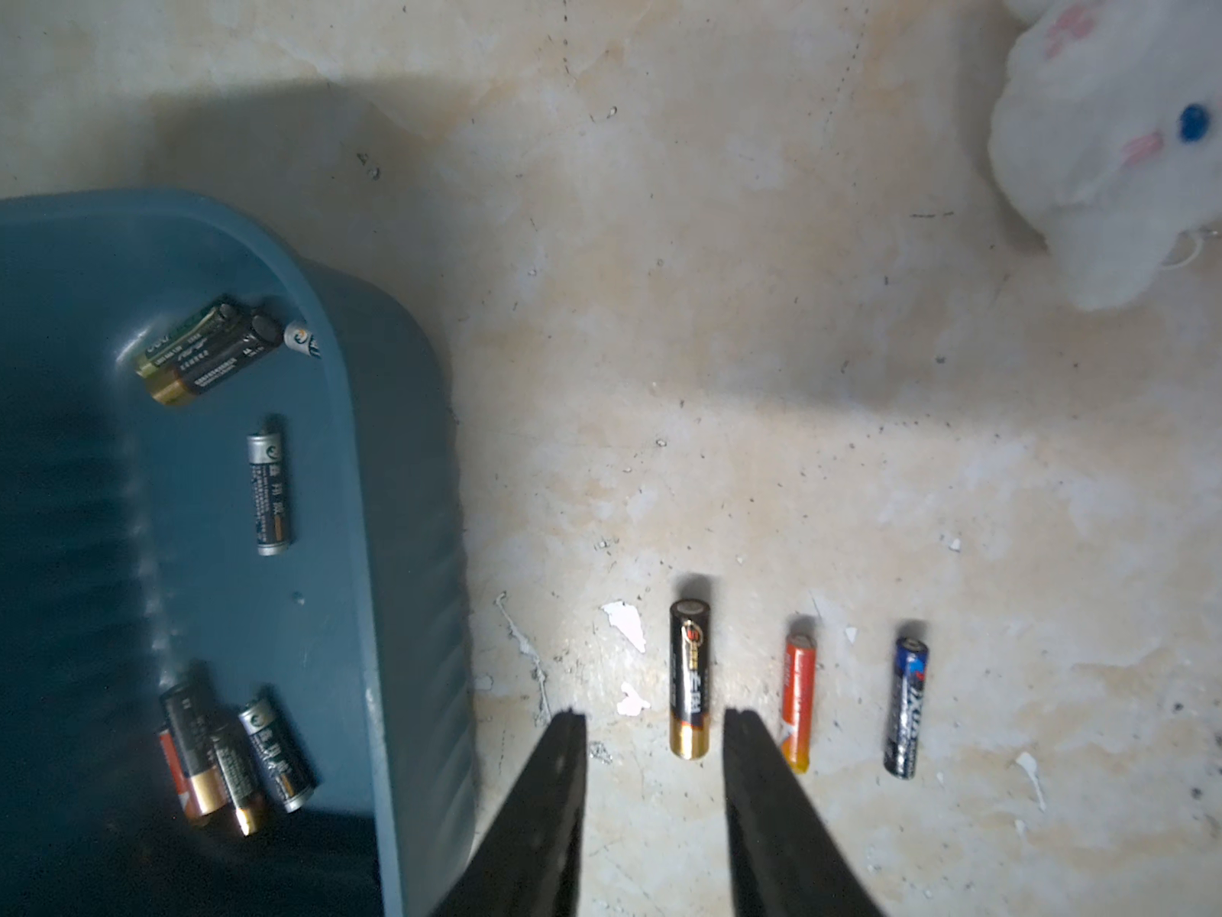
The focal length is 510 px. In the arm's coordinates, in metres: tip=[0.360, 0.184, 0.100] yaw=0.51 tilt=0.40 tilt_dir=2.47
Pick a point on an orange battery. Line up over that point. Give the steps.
Orange battery: at (796, 704)
Where the gripper would land: (683, 581)
Gap right in the image ≈ 0.039 m
Gap up in the image ≈ -0.034 m
Image right, in the arm's axes = (cos(yaw), sin(yaw)) = (cos(0.51), sin(0.51)) = (0.873, 0.488)
Image up, in the arm's axes = (-sin(yaw), cos(yaw)) = (-0.488, 0.873)
Move = gap right × image right + gap up × image up = 0.039 × (0.873, 0.488) + (-0.034) × (-0.488, 0.873) = (0.051, -0.011) m
Goal = tip + move = (0.360, 0.184) + (0.051, -0.011) = (0.411, 0.173) m
Length of the move = √(0.051² + (-0.011)²) = 0.052 m
Lined up before the move (within 0.02 m)? 0.052 ≥ 0.02, so no
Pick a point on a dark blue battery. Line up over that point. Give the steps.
Dark blue battery: at (907, 708)
Where the gripper would land: (683, 581)
Gap right in the image ≈ 0.073 m
Gap up in the image ≈ -0.033 m
Image right, in the arm's axes = (cos(yaw), sin(yaw)) = (cos(0.51), sin(0.51)) = (0.873, 0.488)
Image up, in the arm's axes = (-sin(yaw), cos(yaw)) = (-0.488, 0.873)
Move = gap right × image right + gap up × image up = 0.073 × (0.873, 0.488) + (-0.033) × (-0.488, 0.873) = (0.080, 0.007) m
Goal = tip + move = (0.360, 0.184) + (0.080, 0.007) = (0.440, 0.191) m
Length of the move = √(0.080² + 0.007²) = 0.080 m
Lined up before the move (within 0.02 m)? 0.080 ≥ 0.02, so no
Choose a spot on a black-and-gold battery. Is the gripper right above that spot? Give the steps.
Black-and-gold battery: at (690, 678)
Where the gripper would land: (683, 581)
Gap right in the image ≈ 0.004 m
Gap up in the image ≈ -0.027 m
Image right, in the arm's axes = (cos(yaw), sin(yaw)) = (cos(0.51), sin(0.51)) = (0.873, 0.488)
Image up, in the arm's axes = (-sin(yaw), cos(yaw)) = (-0.488, 0.873)
Move = gap right × image right + gap up × image up = 0.004 × (0.873, 0.488) + (-0.027) × (-0.488, 0.873) = (0.017, -0.022) m
Goal = tip + move = (0.360, 0.184) + (0.017, -0.022) = (0.377, 0.162) m
Length of the move = √(0.017² + (-0.022)²) = 0.028 m
Lined up (within 0.02 m)? 0.028 ≥ 0.02, so no
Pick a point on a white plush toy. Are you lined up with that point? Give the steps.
White plush toy: at (1153, 134)
Where the gripper would land: (683, 581)
Gap right in the image ≈ 0.105 m
Gap up in the image ≈ 0.116 m
Image right, in the arm's axes = (cos(yaw), sin(yaw)) = (cos(0.51), sin(0.51)) = (0.873, 0.488)
Image up, in the arm's axes = (-sin(yaw), cos(yaw)) = (-0.488, 0.873)
Move = gap right × image right + gap up × image up = 0.105 × (0.873, 0.488) + 0.116 × (-0.488, 0.873) = (0.035, 0.153) m
Goal = tip + move = (0.360, 0.184) + (0.035, 0.153) = (0.395, 0.337) m
Length of the move = √(0.035² + 0.153²) = 0.157 m
Lined up (within 0.02 m)? 0.157 ≥ 0.02, so no
